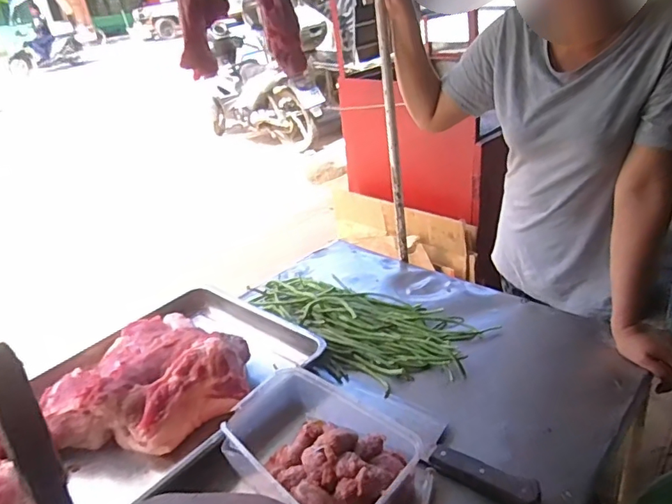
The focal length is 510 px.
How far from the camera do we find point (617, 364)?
2.553ft

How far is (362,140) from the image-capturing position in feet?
6.433

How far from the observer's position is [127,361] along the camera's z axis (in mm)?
836

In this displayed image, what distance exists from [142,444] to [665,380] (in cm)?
77.2

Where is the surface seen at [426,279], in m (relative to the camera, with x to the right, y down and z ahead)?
(0.198, 0.059, 1.092)

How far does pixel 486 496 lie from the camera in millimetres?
610

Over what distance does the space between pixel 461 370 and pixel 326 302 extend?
0.284m

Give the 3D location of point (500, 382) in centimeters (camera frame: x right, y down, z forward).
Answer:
(26.2, 20.7, 78.7)

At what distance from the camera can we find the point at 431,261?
5.969 ft

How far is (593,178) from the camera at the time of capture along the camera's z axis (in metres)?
0.800

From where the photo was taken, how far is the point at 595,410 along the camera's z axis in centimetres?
69.8

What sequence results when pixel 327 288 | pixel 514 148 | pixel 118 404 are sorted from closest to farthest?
pixel 118 404
pixel 514 148
pixel 327 288

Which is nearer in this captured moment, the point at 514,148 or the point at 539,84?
the point at 539,84

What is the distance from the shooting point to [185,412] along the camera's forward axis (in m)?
0.774

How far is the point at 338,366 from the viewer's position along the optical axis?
2.809 feet

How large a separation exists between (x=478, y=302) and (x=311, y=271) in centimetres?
38.2

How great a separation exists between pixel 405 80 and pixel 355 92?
0.909 m

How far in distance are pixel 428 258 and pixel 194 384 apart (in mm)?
1133

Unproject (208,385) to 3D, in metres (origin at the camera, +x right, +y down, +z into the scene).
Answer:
(-0.186, 0.197, 0.781)

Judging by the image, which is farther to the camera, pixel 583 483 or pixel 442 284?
pixel 442 284

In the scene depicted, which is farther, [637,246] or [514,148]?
[514,148]

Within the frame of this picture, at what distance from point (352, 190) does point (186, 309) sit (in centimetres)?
117.2

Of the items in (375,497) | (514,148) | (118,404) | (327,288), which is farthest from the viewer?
(327,288)
